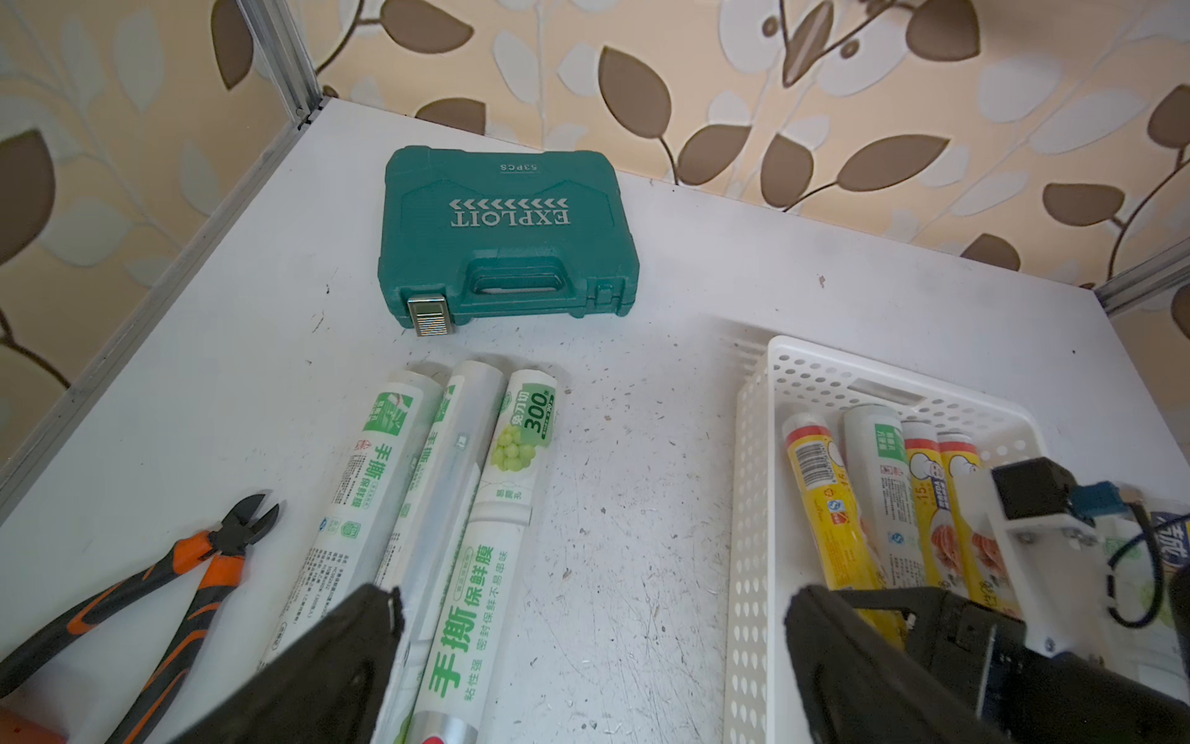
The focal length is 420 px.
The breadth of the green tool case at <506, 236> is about 23.9 cm.
